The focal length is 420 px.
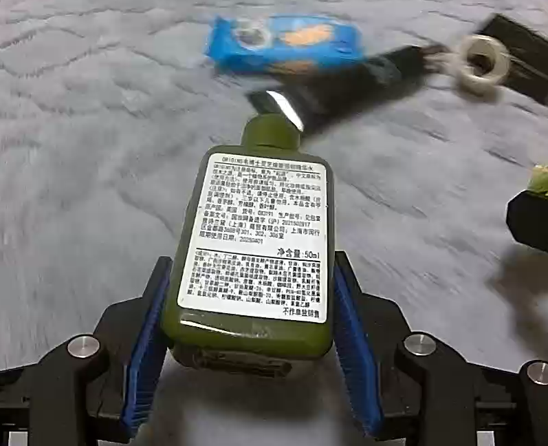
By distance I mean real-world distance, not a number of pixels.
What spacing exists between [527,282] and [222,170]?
13.8 cm

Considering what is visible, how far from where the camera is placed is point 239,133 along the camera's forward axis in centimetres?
20.2

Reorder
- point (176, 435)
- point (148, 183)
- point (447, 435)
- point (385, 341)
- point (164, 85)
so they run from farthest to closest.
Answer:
point (164, 85), point (148, 183), point (176, 435), point (385, 341), point (447, 435)

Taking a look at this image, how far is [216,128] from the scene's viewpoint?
20.3cm

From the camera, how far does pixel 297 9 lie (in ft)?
0.959

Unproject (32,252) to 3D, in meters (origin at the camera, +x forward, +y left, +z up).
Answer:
(0.147, 0.094, -0.014)

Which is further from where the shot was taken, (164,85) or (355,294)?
(164,85)

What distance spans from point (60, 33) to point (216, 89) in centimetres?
13.3

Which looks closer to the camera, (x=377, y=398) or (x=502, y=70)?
(x=377, y=398)

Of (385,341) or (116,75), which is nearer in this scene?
(385,341)

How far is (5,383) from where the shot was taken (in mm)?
67

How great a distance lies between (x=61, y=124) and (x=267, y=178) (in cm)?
13.8

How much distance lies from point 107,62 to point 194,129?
84 millimetres

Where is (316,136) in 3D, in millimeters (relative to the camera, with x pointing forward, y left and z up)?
(207, -21, 43)

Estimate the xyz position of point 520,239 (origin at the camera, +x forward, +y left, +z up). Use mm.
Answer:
(131, -87, -9)

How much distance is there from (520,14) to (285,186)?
387mm

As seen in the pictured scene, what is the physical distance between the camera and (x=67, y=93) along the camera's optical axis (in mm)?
206

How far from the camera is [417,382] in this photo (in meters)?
0.073

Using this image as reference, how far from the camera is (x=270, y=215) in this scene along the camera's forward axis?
10.3 cm

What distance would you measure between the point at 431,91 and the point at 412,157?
0.064 metres

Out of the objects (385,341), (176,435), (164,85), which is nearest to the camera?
(385,341)

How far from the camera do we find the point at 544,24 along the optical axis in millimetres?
330

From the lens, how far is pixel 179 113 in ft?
0.679
